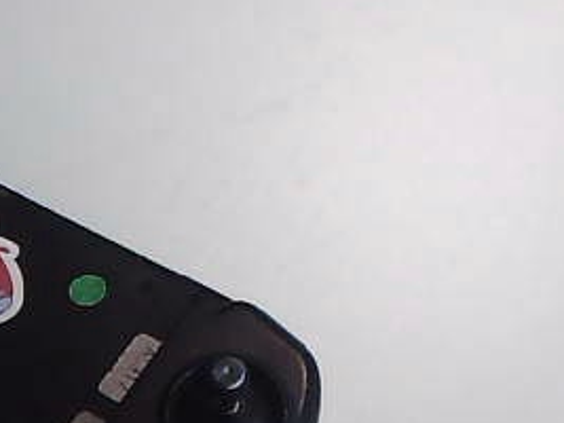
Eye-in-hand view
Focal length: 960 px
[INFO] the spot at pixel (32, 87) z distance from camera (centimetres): 34
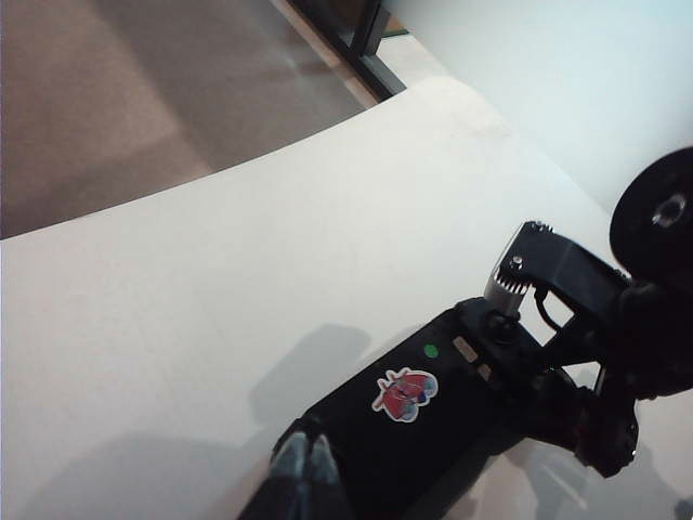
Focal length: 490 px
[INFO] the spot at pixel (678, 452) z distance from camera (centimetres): 41
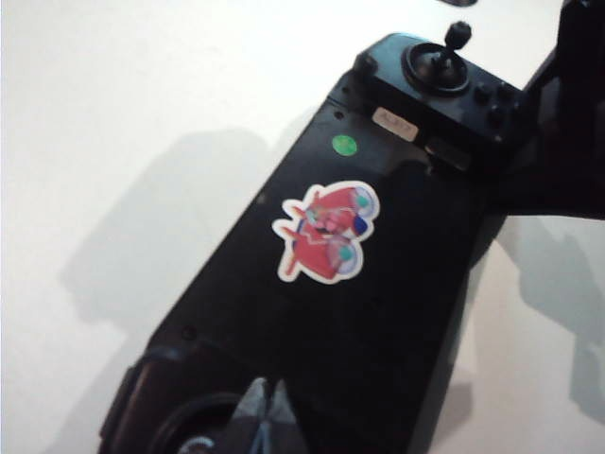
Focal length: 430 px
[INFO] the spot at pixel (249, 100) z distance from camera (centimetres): 20
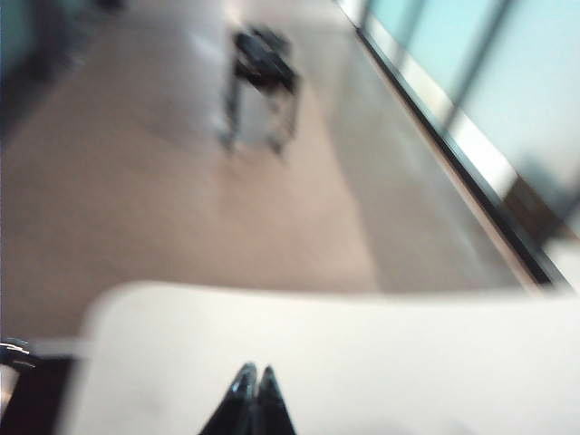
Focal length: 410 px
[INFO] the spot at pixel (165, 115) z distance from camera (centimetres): 229
